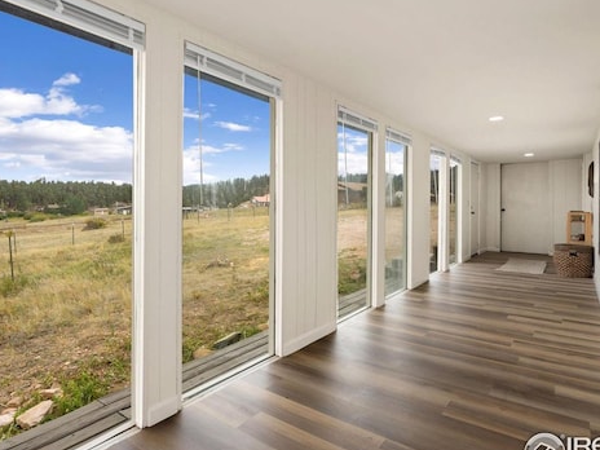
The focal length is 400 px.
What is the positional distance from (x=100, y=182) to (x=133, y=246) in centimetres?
40

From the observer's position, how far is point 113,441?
2063 mm

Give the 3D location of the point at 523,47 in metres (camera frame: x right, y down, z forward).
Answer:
(1.56, -1.26, 2.97)

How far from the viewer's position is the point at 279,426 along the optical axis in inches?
89.9

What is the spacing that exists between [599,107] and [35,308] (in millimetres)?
5822

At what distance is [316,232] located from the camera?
3.73 meters

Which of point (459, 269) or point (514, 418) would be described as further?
point (459, 269)

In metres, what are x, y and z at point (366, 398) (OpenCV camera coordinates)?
(0.42, 1.12, 2.64)

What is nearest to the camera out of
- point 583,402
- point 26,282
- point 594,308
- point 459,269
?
point 26,282

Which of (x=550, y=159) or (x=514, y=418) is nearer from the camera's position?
(x=514, y=418)

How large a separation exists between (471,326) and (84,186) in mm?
3789

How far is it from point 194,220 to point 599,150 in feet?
17.4

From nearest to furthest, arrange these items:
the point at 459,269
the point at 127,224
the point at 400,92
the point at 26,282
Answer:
the point at 26,282
the point at 127,224
the point at 400,92
the point at 459,269

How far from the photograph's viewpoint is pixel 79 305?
2.21 meters

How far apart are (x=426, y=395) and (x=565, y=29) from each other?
8.22 ft

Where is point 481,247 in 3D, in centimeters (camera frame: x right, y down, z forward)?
(456, 57, 1062)

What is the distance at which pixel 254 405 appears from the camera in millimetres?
2521

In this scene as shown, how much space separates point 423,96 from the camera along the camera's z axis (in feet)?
13.8

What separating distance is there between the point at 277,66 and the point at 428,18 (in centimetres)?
120

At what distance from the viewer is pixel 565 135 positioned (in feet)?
21.9

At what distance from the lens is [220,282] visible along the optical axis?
3.17 metres

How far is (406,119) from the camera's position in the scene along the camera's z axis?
17.4ft

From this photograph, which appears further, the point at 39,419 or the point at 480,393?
the point at 480,393
